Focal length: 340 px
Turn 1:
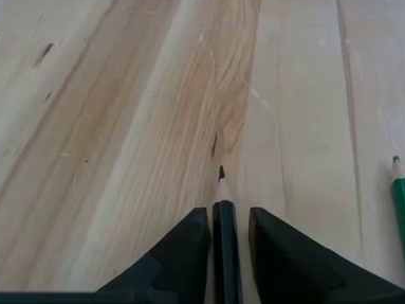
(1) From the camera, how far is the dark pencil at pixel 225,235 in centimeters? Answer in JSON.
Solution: {"result_cm": 8.6}
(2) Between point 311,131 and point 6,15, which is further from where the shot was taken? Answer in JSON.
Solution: {"result": "point 6,15"}
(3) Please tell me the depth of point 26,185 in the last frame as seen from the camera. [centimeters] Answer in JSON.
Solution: {"result_cm": 8.8}
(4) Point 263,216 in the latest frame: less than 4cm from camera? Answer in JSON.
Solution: {"result": false}
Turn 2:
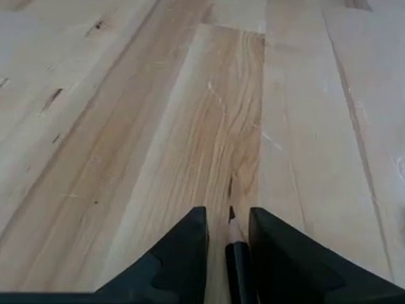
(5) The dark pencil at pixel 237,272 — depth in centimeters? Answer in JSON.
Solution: {"result_cm": 10.0}
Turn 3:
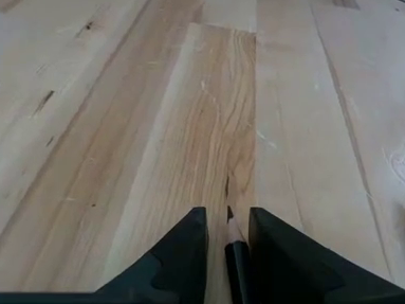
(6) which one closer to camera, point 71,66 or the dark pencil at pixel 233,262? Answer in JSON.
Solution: {"result": "dark pencil at pixel 233,262"}
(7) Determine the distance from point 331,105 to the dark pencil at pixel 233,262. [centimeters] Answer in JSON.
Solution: {"result_cm": 11.3}
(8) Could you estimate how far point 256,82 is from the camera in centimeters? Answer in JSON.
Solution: {"result_cm": 18.7}
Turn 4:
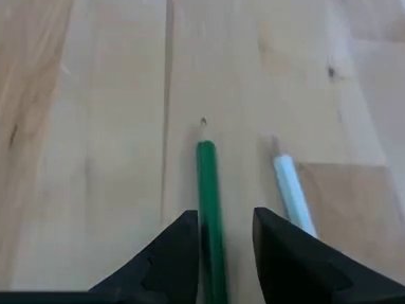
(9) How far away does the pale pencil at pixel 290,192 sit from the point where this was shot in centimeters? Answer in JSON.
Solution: {"result_cm": 12.4}
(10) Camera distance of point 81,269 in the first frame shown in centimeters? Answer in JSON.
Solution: {"result_cm": 7.8}
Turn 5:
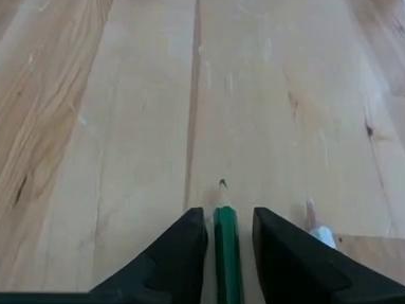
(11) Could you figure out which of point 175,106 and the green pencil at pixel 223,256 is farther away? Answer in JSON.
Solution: {"result": "point 175,106"}
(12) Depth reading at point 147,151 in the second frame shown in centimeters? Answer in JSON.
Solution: {"result_cm": 13.5}
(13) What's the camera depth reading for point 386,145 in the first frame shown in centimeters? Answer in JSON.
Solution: {"result_cm": 10.5}
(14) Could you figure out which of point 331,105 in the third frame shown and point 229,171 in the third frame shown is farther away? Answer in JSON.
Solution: {"result": "point 331,105 in the third frame shown"}
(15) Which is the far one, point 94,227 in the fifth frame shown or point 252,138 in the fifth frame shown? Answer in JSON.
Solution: {"result": "point 252,138 in the fifth frame shown"}
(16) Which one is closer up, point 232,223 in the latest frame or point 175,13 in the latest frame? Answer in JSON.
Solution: {"result": "point 232,223 in the latest frame"}
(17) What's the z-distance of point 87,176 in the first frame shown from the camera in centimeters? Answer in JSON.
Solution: {"result_cm": 9.1}
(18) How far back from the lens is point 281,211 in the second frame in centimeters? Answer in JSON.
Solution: {"result_cm": 12.2}
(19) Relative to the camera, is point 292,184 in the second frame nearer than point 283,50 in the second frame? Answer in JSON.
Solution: {"result": true}
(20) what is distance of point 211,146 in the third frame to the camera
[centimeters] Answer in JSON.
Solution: {"result_cm": 14.5}
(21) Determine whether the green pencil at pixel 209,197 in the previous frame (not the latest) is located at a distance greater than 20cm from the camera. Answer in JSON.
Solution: {"result": false}
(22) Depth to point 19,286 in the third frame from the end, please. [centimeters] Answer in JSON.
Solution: {"result_cm": 9.0}
